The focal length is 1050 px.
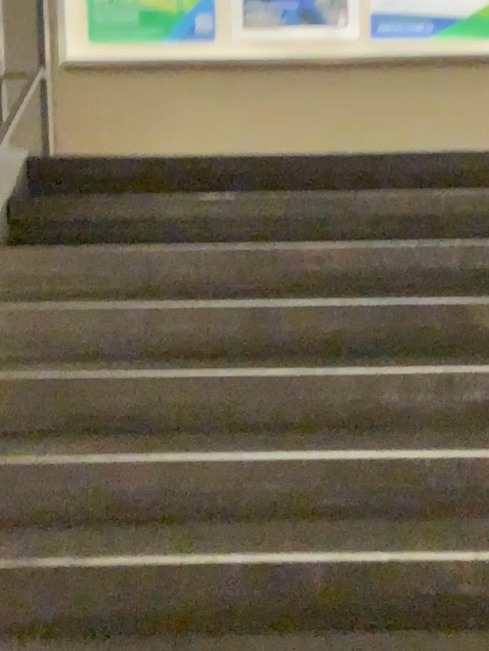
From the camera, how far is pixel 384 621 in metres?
2.24

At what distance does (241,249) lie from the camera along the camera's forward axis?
11.6ft

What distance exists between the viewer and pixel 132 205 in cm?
370

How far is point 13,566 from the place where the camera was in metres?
2.30

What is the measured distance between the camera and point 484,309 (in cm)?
300

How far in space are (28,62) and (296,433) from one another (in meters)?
1.85

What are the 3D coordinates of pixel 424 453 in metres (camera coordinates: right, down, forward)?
(0.43, 0.30, 2.47)

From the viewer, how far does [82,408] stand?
2.74 metres

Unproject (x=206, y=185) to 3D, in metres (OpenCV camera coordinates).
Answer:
(-0.13, -0.50, 3.73)

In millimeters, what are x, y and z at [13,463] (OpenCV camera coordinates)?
(-554, 330, 2568)

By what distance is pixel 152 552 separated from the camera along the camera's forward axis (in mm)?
2356

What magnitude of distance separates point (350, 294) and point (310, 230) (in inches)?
15.8

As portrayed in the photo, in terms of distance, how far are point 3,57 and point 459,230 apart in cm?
167

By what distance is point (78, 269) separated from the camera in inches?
137

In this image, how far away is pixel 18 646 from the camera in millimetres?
2243
